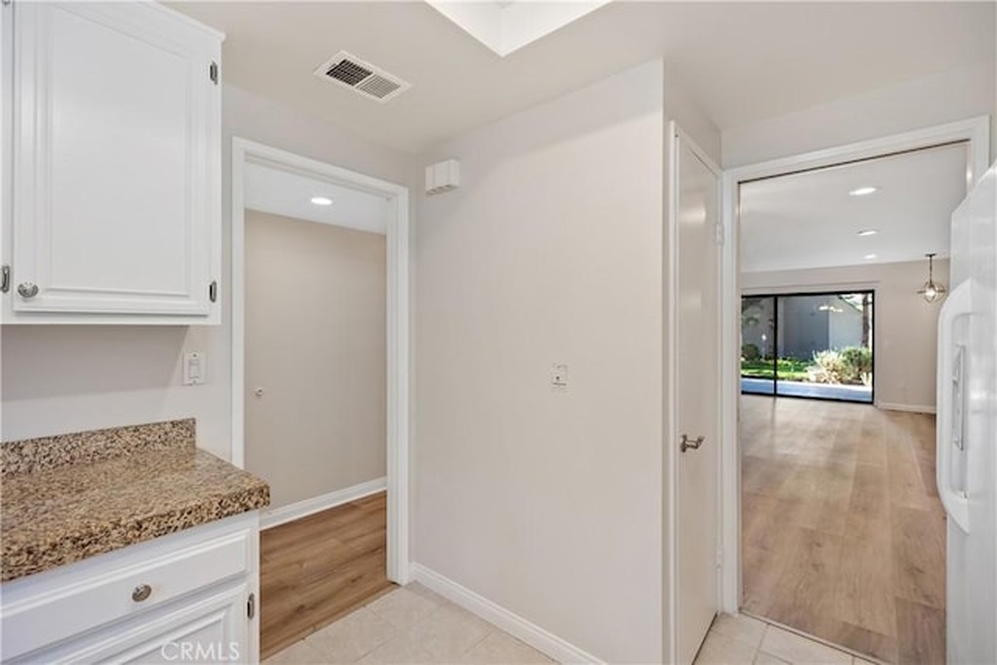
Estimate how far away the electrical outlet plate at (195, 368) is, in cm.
173.4
